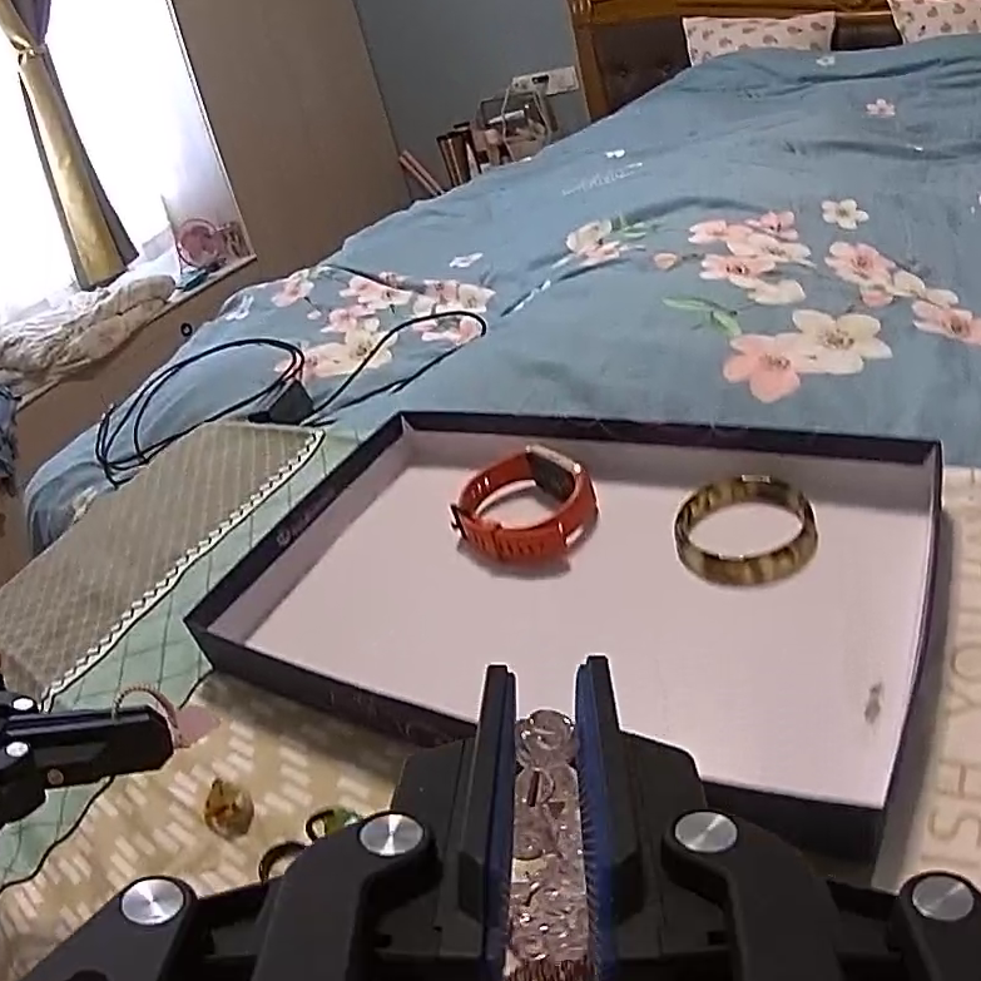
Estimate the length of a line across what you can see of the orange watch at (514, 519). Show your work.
Real size ≈ 6.2 cm
Opposite edges: (486, 556), (564, 457)
Apparent size = sqrt((564 - 486)^2 + (556 - 457)^2) = 126 px
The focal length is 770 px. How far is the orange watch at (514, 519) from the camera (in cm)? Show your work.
Depth = focal length * real size / apparent size = 770 * 6.2 / 126 = 37.9 cm
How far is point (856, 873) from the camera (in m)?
0.196
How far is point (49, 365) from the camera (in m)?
1.881
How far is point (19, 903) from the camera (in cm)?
23.6
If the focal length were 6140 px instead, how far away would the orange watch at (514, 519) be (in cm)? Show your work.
Depth = focal length * real size / apparent size = 6140 * 6.2 / 126 = 302.1 cm
